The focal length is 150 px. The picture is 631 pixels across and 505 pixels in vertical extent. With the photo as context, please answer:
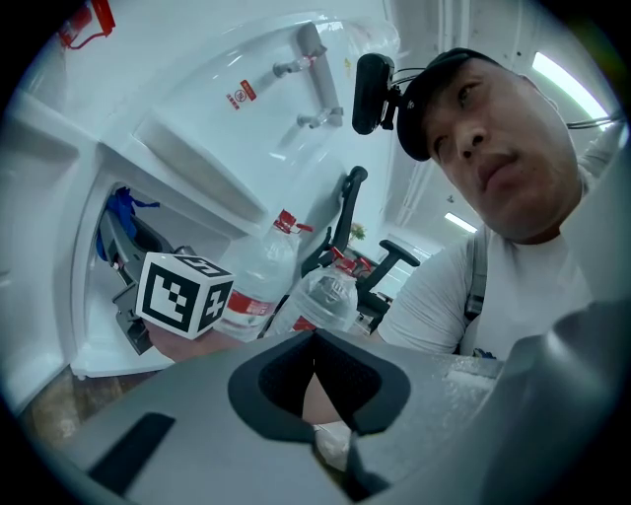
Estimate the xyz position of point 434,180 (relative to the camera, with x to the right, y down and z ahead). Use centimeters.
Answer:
(271.5, -163.4, 266.1)

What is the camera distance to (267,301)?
0.427m

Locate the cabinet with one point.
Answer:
[94,316]

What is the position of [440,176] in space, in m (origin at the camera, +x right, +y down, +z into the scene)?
(2.748, -1.663, 2.488)

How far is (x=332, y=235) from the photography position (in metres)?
1.252

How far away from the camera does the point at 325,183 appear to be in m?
0.905

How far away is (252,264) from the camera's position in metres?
0.376

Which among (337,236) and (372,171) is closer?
(337,236)

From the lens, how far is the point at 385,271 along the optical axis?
69.7cm

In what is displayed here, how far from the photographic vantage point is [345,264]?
583 millimetres

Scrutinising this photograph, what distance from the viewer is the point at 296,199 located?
29.68 inches

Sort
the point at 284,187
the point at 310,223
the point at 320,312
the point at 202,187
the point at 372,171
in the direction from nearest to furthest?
the point at 202,187 → the point at 284,187 → the point at 320,312 → the point at 310,223 → the point at 372,171

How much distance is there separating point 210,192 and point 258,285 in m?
0.291

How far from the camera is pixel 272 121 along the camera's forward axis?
0.663 ft

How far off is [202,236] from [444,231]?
209.89 inches

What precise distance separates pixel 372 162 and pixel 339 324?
62.48 inches

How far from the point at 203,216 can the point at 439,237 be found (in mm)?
5556

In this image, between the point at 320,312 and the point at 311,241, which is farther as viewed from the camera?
the point at 311,241
